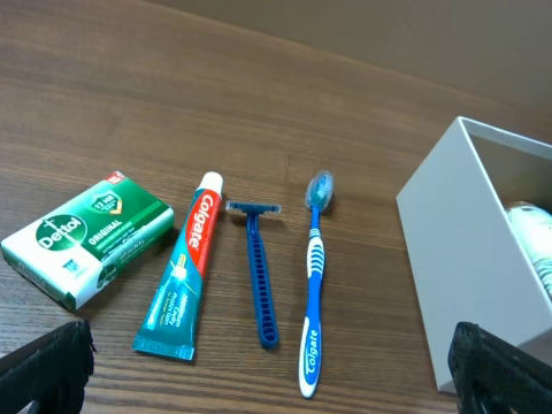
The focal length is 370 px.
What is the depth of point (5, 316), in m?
0.207
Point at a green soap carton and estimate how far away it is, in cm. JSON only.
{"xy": [69, 252], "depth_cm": 21.3}
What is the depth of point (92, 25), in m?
0.443
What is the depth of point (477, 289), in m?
0.233
